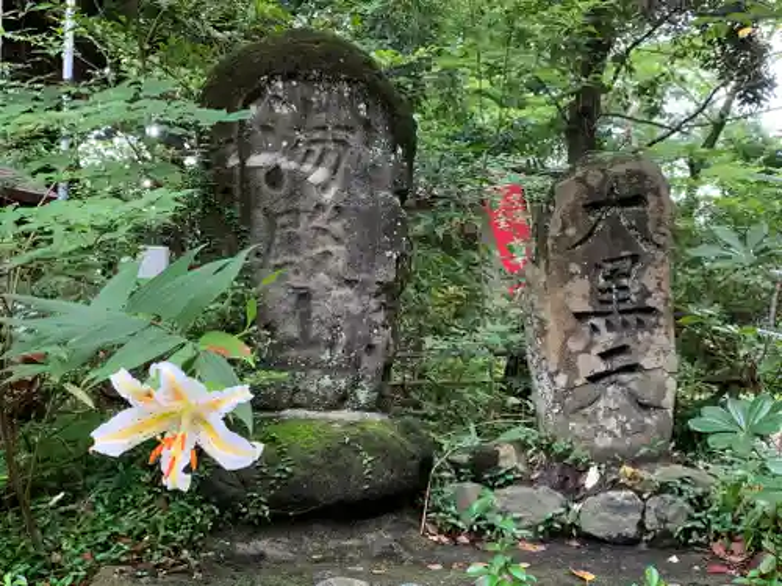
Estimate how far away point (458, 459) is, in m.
3.918
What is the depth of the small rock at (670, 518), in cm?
363.1
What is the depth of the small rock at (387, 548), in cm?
317.0
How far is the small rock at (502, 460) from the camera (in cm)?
397.5
